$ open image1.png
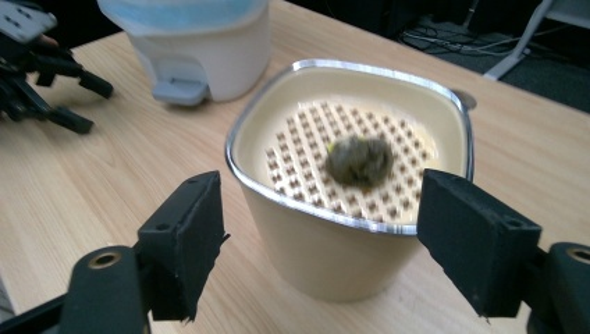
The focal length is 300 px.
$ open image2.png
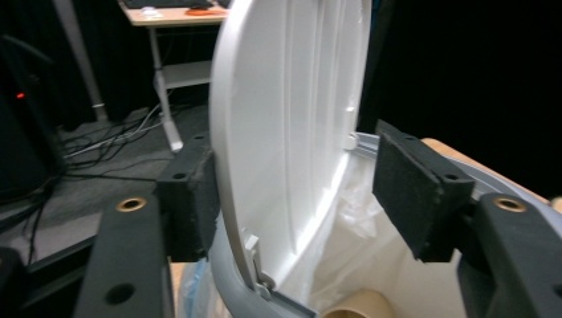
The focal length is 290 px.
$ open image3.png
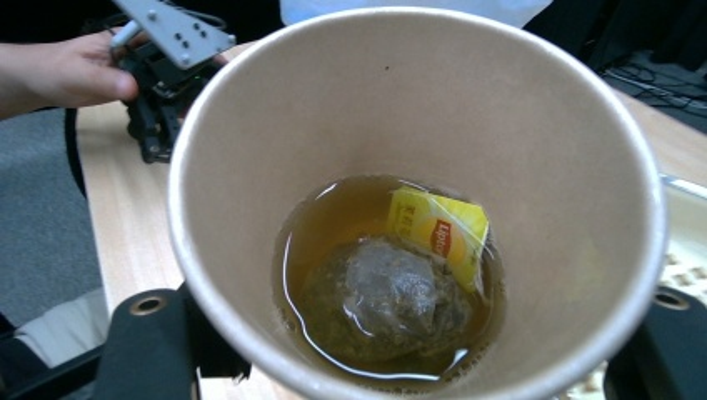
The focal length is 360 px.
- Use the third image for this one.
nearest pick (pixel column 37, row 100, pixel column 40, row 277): pixel column 37, row 100
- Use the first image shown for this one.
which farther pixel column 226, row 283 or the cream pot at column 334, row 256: pixel column 226, row 283
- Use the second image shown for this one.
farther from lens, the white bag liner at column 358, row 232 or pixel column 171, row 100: pixel column 171, row 100
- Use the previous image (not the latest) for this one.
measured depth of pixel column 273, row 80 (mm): 106
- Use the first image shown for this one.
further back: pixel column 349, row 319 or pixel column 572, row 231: pixel column 572, row 231
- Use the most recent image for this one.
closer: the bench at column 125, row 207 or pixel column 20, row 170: bench at column 125, row 207
